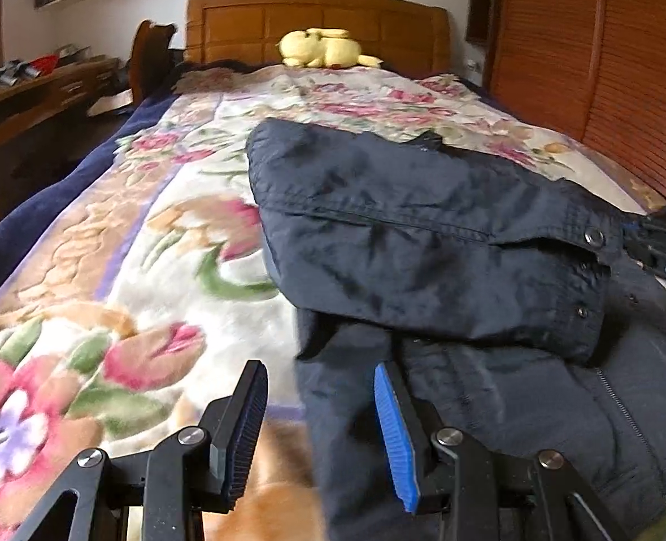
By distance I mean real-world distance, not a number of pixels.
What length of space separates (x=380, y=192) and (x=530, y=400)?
17.6cm

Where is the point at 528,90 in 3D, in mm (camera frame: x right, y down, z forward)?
(863, -801, 1201)

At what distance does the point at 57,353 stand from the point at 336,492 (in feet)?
0.789

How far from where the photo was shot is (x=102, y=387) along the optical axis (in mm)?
191

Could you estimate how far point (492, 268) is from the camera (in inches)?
8.92

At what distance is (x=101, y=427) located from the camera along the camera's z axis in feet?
0.532

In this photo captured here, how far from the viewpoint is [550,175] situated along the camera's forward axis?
663mm

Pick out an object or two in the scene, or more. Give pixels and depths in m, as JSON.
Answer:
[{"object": "wooden headboard", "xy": [318, 20], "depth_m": 1.458}, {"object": "floral plush blanket", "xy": [64, 335], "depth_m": 0.227}, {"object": "dark navy nylon jacket", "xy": [443, 257], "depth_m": 0.231}]

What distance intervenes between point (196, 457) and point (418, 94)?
4.534 feet

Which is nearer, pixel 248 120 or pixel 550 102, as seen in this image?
pixel 248 120

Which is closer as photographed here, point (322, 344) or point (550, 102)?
point (322, 344)

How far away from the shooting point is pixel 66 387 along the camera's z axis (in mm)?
183

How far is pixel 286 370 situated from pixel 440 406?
10.5 centimetres

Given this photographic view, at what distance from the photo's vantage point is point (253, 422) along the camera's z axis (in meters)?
0.090

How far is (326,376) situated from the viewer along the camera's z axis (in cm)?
19.9

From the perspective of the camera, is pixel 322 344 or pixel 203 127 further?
pixel 203 127

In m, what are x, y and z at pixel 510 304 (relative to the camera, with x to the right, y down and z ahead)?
(0.124, 0.022, 0.219)

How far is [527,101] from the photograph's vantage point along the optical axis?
4.024 ft
